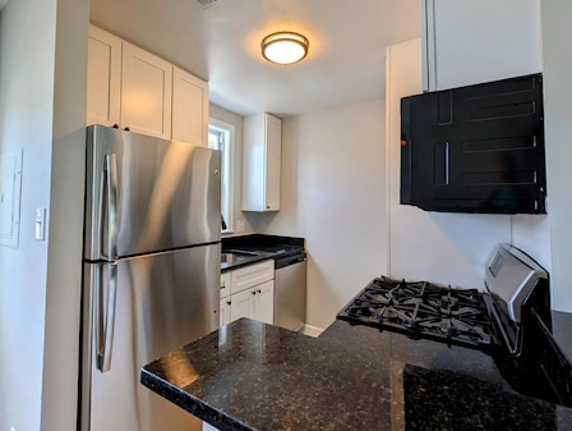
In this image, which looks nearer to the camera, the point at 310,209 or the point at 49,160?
the point at 49,160

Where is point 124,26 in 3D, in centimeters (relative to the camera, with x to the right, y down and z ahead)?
(-92, -108, 165)

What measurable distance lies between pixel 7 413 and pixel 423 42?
234cm

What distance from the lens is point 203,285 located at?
1.83 metres

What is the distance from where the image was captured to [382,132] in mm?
3003

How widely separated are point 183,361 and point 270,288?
7.11ft

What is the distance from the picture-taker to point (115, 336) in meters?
1.37

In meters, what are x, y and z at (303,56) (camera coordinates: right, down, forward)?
(0.10, -1.01, 1.93)

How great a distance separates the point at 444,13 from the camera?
1149 mm

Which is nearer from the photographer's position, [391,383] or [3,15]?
[391,383]

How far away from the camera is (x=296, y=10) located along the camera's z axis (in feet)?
5.19

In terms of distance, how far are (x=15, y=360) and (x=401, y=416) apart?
1580mm

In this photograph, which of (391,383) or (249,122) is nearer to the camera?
(391,383)

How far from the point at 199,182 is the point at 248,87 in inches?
49.0

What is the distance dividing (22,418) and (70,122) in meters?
1.21

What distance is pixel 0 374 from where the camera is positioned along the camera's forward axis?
1445 mm

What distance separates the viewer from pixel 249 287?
8.47 ft

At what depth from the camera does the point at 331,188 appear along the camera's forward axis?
3315 millimetres

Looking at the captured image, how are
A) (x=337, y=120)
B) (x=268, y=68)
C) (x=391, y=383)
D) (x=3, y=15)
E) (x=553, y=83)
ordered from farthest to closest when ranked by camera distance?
(x=337, y=120) → (x=268, y=68) → (x=3, y=15) → (x=553, y=83) → (x=391, y=383)

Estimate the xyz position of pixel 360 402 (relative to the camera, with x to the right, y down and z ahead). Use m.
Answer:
(0.12, 0.31, 0.58)

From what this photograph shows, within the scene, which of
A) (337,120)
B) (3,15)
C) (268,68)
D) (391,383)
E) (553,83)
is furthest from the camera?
(337,120)

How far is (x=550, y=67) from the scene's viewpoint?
3.22 ft

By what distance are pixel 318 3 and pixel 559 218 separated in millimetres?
1349
